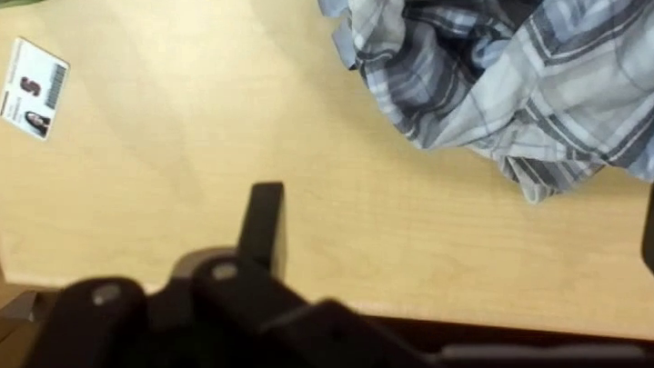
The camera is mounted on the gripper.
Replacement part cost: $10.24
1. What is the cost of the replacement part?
$10.24
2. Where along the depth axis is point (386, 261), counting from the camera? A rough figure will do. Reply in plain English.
Point (386, 261) sits about 23 in away.
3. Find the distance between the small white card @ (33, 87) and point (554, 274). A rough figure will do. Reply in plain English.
That's roughly 19 in.
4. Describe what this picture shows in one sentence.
A dark gripper is over a light wooden table that has a crumpled plaid cloth and a small white ID-style card on it.
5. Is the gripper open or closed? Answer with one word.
Open
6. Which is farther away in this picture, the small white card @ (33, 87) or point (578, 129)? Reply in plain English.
That would be the small white card @ (33, 87).
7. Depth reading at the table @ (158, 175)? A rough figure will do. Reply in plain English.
Around 24 in.
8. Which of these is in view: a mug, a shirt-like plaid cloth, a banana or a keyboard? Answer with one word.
Cloth
